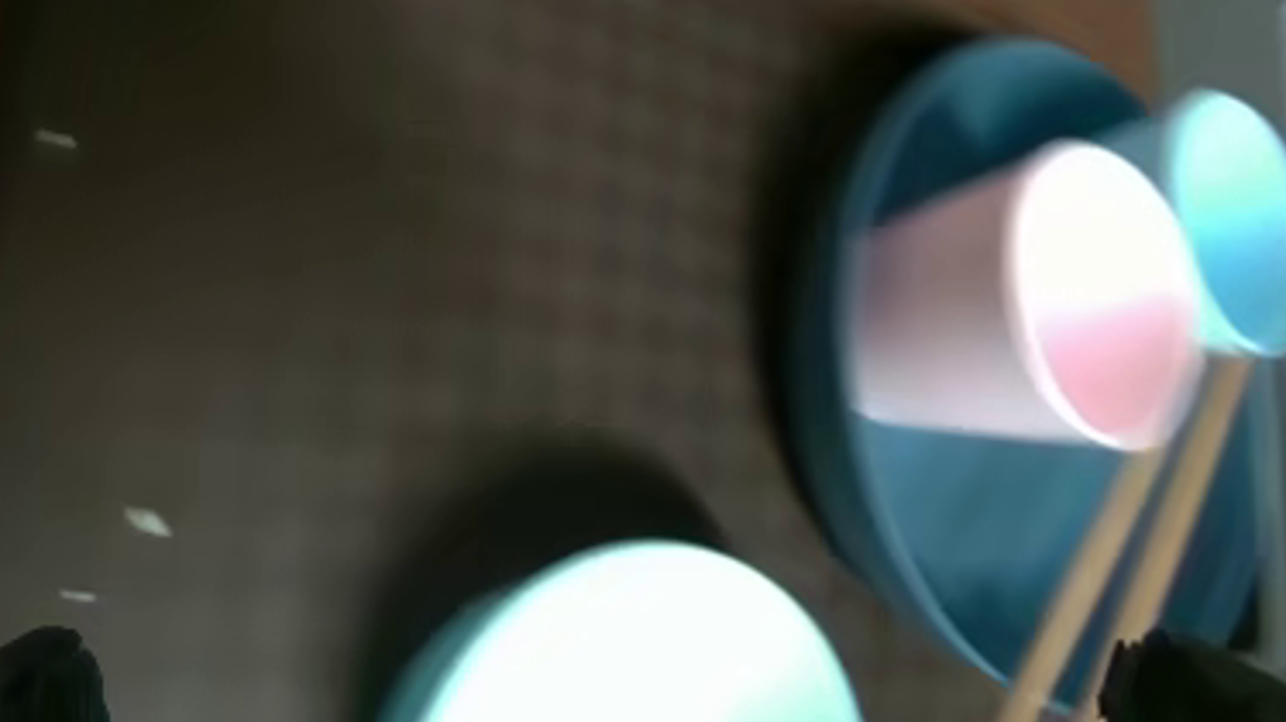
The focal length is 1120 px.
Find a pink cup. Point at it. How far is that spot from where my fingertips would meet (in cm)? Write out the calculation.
Where the fingertips would meet: pixel (591, 692), depth ≈ 9.5 cm
Pink cup: pixel (1026, 283), depth ≈ 26.2 cm
Forward = object depth - fingertip depth = 26.2 - 9.5 = 16.7 cm
Right of the fingertips ≈ 10.0 cm
Down from the fingertips ≈ -3.7 cm
Total distance = sqrt(forward^2 + right^2 + down^2) = sqrt(16.7^2 + 10.0^2 + (-3.7)^2) = 19.8 cm
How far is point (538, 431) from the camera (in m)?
0.29
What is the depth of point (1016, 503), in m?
0.38
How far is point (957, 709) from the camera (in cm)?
35.1
